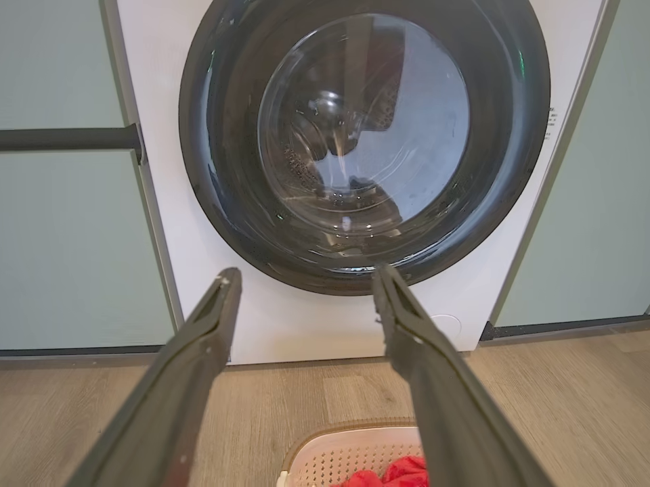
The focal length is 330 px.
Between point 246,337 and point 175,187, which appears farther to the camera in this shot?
point 246,337

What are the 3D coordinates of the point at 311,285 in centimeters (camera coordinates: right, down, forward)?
(-2.3, 6.8, 54.3)

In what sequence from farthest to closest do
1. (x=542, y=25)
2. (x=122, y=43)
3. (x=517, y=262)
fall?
(x=517, y=262) > (x=542, y=25) > (x=122, y=43)

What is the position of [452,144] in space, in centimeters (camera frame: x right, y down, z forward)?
(18.6, -14.5, 48.3)

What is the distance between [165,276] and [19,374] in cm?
45.3

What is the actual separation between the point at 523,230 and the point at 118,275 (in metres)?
0.70

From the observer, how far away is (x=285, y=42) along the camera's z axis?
386 mm

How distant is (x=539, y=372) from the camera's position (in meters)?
0.74

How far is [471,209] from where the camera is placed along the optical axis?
0.51 m

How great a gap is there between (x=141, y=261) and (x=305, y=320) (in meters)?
0.30

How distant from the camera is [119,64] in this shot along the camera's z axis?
0.38 m

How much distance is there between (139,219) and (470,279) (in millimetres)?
577

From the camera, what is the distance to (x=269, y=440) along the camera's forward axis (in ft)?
1.90

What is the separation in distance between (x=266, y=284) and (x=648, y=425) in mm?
787

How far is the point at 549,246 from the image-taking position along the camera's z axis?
2.068ft

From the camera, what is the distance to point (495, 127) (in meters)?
0.46

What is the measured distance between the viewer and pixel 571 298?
72.0cm

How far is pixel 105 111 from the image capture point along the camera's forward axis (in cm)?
40.6

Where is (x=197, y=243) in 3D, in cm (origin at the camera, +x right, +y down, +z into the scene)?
(-19.9, 0.1, 51.4)

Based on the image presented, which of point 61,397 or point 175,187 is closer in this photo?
point 175,187

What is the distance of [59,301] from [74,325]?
0.06 metres

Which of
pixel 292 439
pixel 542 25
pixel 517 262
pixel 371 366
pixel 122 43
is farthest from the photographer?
pixel 371 366

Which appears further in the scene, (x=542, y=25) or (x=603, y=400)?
(x=603, y=400)
